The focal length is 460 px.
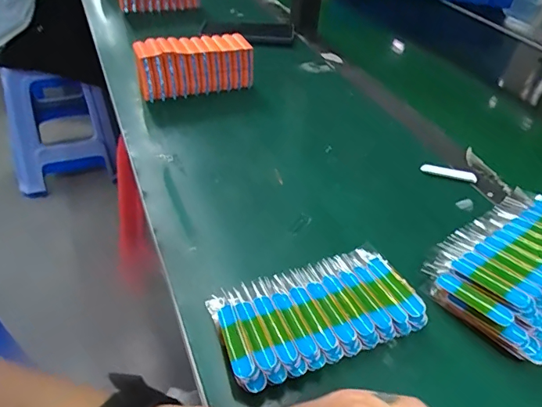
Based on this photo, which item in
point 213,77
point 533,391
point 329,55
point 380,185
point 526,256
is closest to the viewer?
point 533,391

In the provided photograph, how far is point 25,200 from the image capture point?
1.55 metres

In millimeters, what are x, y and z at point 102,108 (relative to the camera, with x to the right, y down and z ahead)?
(-480, -270, 1295)

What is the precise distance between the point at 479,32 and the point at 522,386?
3.420 feet

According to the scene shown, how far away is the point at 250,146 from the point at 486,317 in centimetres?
31.7

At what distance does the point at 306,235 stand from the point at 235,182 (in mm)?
102

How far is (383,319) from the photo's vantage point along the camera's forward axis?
34.5 cm

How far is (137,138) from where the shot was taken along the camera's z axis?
563mm

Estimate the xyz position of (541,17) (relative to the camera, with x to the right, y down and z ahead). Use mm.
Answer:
(809, -555, 1361)

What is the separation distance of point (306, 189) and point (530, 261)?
0.710 ft

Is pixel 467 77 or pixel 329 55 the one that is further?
pixel 467 77

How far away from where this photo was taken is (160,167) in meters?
0.52

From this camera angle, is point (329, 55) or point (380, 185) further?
point (329, 55)

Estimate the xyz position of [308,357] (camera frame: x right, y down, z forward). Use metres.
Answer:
(0.026, 0.108, 0.320)

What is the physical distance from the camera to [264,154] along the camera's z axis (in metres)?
0.53

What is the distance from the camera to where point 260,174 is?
50.1 cm

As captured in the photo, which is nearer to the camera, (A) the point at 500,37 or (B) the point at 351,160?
(B) the point at 351,160

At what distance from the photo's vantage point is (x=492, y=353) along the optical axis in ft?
1.14

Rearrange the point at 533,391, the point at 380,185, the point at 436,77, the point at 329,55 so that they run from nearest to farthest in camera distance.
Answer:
the point at 533,391 < the point at 380,185 < the point at 329,55 < the point at 436,77

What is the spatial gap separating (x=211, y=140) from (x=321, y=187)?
16.1 cm

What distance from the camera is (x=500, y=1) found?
1098 mm

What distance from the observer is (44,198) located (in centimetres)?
151.1

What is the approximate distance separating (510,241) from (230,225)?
0.25m
